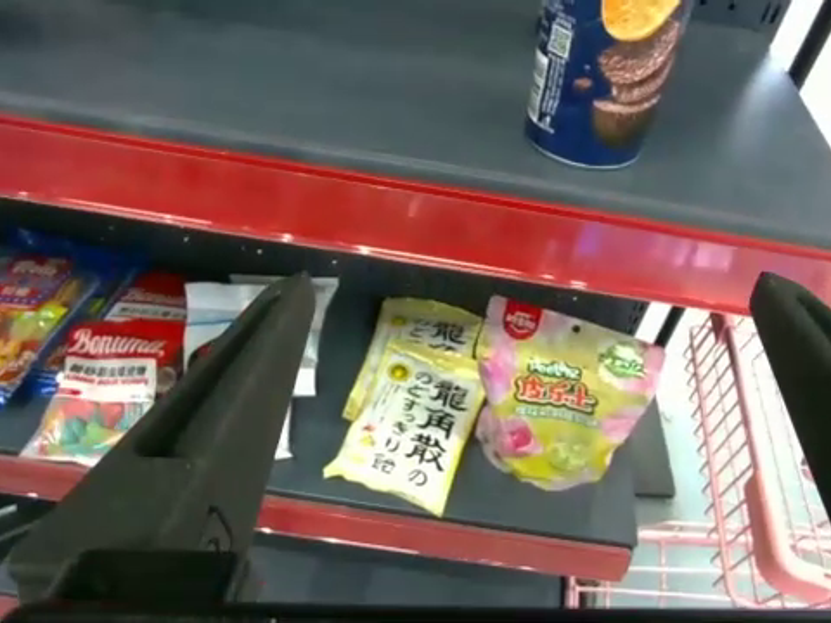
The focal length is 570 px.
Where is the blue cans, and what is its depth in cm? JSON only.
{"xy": [601, 70], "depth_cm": 25.8}
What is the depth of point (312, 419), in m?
0.636
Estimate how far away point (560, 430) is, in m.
0.562
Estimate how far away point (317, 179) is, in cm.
27.2
